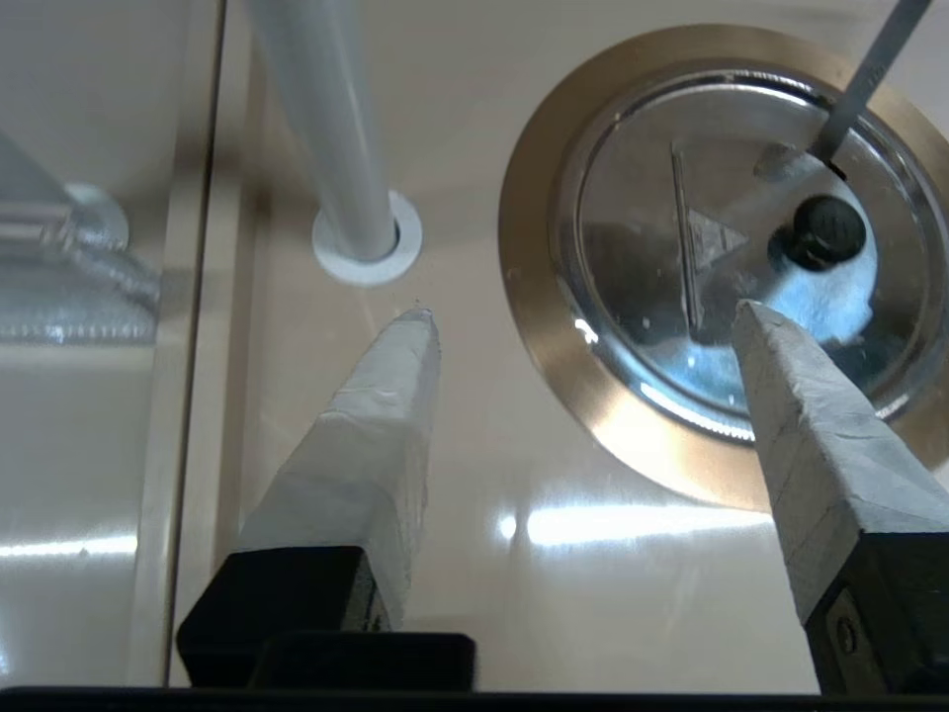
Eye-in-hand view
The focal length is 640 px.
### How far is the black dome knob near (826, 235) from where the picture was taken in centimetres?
35.7cm

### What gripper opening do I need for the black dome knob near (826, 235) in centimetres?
4.1cm

